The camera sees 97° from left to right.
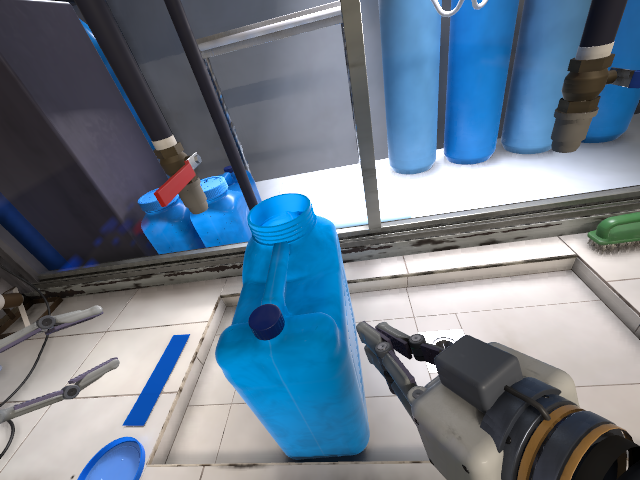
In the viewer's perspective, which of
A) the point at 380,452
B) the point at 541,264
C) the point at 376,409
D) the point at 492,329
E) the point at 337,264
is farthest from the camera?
the point at 541,264

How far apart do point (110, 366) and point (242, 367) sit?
0.17m

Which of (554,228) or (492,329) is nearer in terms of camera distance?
(492,329)

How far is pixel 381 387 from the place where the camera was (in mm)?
601

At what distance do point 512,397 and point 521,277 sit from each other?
739 mm

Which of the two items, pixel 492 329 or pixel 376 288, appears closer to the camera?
pixel 492 329

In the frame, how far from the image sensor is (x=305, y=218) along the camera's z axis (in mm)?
456

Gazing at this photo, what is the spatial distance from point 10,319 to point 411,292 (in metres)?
1.32

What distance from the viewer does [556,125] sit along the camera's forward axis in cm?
30.7

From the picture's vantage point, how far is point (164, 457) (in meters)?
0.57

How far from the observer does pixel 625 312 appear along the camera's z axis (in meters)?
0.60

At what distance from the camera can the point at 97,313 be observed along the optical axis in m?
0.35

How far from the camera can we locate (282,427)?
17.12 inches

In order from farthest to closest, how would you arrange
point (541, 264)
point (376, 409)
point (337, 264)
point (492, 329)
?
point (541, 264), point (492, 329), point (376, 409), point (337, 264)

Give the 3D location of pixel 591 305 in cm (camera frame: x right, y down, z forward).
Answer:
(62.2, 15.0, 65.0)

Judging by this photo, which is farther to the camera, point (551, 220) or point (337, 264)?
point (551, 220)

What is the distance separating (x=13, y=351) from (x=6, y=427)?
299 mm

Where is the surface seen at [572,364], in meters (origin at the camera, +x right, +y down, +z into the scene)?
(0.500, 0.246, 0.562)

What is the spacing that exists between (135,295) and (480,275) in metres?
1.07

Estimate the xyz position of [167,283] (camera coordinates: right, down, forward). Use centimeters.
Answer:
(-51.4, 14.6, 95.6)

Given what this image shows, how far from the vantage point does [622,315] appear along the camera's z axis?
605 millimetres

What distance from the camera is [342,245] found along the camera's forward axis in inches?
32.73

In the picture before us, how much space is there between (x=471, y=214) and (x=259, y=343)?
67.5 centimetres
